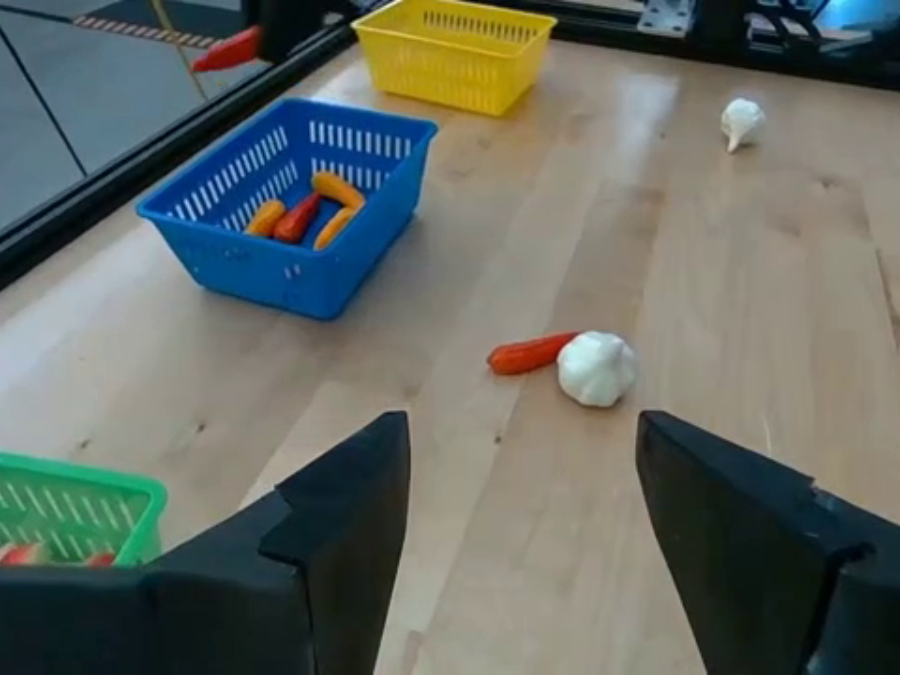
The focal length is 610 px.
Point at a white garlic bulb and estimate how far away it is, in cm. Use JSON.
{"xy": [595, 368], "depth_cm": 28.5}
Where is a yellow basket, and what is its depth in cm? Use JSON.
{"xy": [449, 51], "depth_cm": 49.1}
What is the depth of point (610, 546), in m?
0.246
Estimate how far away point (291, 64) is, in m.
0.557
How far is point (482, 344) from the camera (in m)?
0.327
